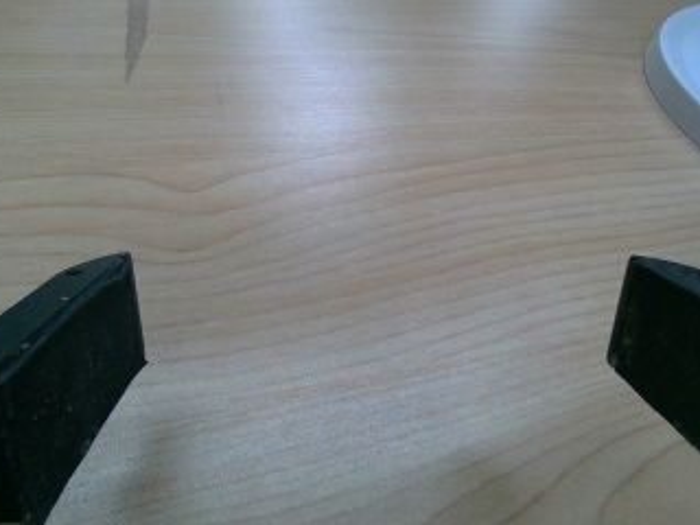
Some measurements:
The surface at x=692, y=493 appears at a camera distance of 11.6 cm.
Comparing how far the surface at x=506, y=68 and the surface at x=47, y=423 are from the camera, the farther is the surface at x=506, y=68.
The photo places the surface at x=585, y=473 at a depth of 11.5 cm.
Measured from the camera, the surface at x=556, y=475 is 11.4 cm away.
